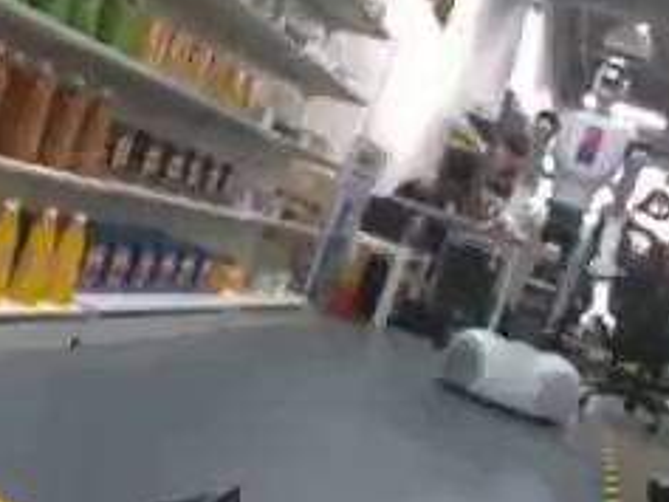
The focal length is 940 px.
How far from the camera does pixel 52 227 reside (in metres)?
2.31

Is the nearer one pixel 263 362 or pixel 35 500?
pixel 35 500

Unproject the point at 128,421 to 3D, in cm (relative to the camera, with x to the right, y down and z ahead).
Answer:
(-44.9, 37.8, 209.0)

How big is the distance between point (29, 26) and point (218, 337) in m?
1.85

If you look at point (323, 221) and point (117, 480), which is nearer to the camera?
point (117, 480)

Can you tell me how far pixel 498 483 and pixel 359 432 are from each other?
427 mm

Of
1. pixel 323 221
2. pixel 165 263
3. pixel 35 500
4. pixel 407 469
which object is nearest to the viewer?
pixel 35 500

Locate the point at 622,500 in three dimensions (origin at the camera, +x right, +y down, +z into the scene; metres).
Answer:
(0.950, 0.822, 2.983)

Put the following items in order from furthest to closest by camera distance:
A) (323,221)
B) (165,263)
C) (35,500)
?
(323,221), (165,263), (35,500)

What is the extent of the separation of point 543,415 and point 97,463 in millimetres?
2835

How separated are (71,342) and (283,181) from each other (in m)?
2.06

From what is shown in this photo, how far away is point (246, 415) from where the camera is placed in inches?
97.49

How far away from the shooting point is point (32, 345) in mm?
2432

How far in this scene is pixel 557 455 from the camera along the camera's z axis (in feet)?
11.22

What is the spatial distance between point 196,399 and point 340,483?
1.769 feet

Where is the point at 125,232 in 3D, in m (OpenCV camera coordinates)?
(-0.635, -0.053, 2.942)

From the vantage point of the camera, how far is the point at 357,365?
4.13 meters

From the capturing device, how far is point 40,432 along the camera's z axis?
1.80 m

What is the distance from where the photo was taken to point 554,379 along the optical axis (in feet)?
13.71

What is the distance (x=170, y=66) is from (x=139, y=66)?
0.37 metres

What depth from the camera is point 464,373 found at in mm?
4310

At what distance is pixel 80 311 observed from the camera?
2.56m
